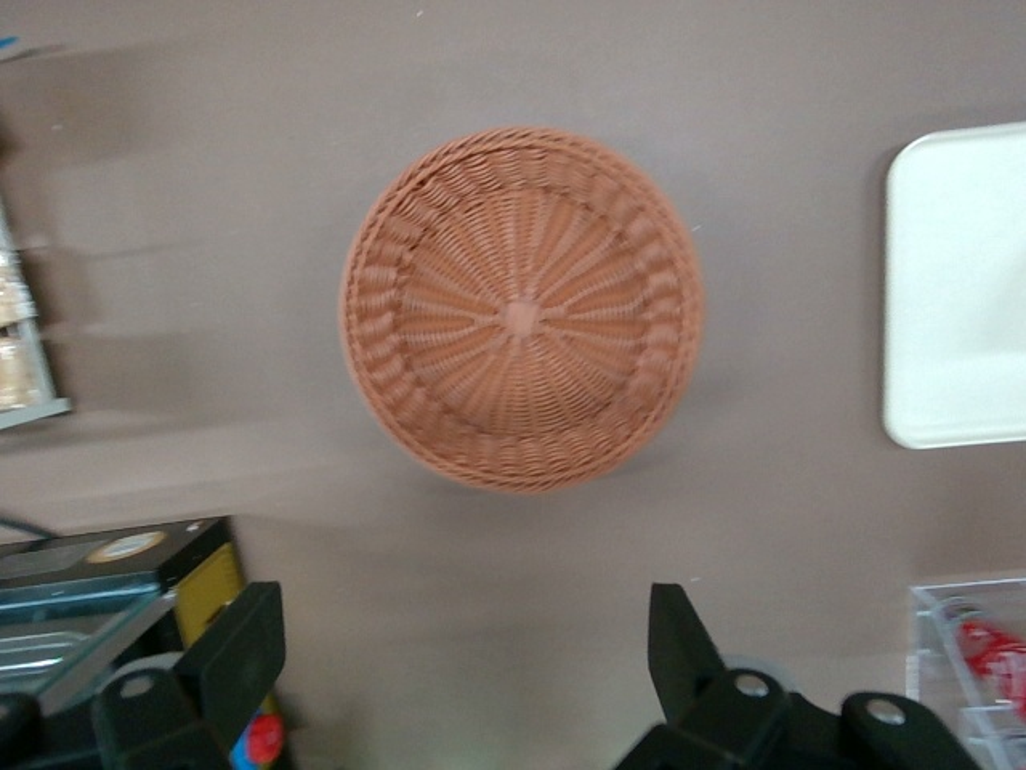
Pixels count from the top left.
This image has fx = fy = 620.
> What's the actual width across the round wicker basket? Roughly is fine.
29 cm
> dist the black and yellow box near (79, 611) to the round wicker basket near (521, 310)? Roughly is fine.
44 cm
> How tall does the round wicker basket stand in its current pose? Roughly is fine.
6 cm
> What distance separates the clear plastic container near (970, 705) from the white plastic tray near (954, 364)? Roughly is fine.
29 cm
